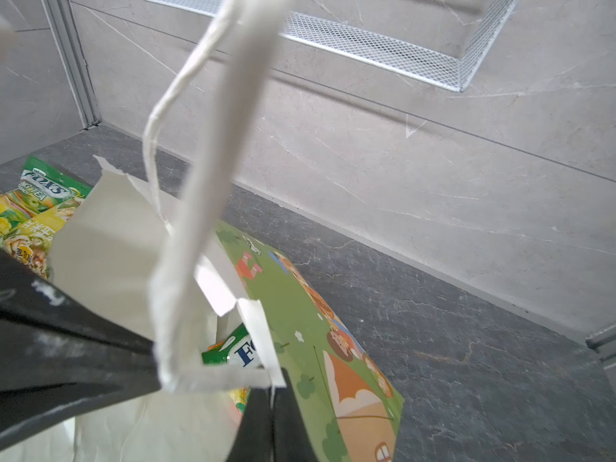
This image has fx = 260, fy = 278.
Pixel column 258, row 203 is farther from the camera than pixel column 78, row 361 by 46.0 centimetres.
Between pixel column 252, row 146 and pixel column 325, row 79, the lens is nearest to pixel column 325, row 79.
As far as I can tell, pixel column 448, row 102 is 39.7 centimetres from the camera.
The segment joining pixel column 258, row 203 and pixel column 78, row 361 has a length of 47.1 centimetres.
